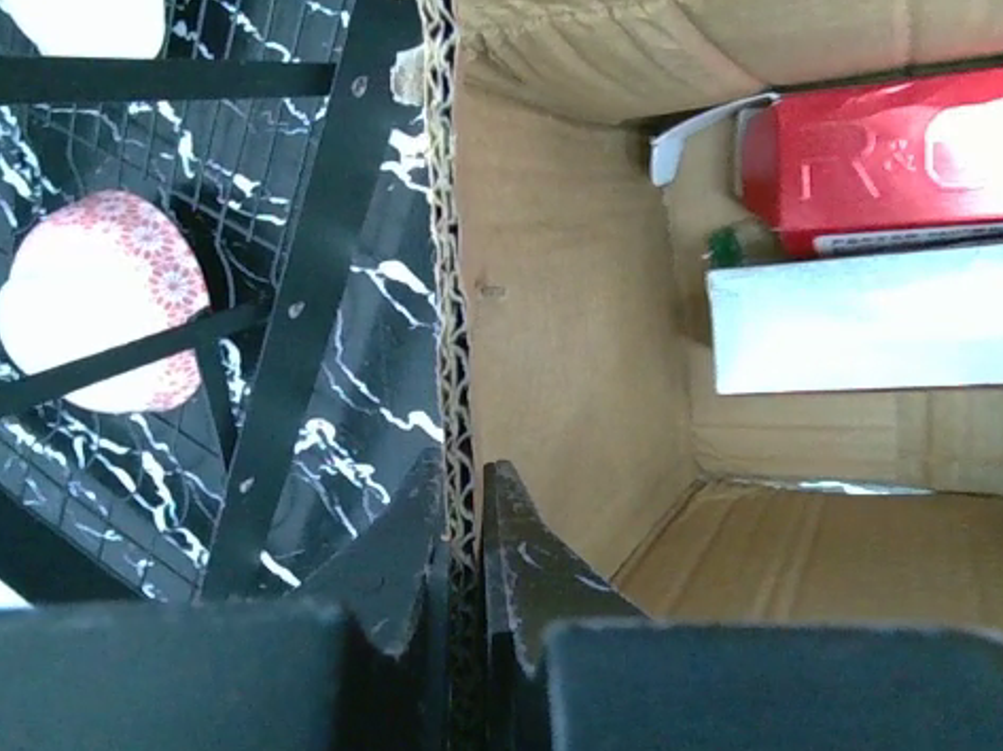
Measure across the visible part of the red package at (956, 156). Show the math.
Physical size: about 4.3 cm
Edge pixels: (945, 75), (967, 237)
Apparent size = sqrt((967 - 945)^2 + (237 - 75)^2) = 163 px
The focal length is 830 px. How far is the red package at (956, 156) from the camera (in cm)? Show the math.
Distance from the camera = focal length * physical size / apparent size = 830 * 4.3 / 163 = 21.9 cm
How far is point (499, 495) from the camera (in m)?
0.112
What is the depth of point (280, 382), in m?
0.367
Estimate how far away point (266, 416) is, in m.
0.371
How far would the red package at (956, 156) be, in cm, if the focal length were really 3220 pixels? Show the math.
Distance from the camera = focal length * physical size / apparent size = 3220 * 4.3 / 163 = 84.9 cm
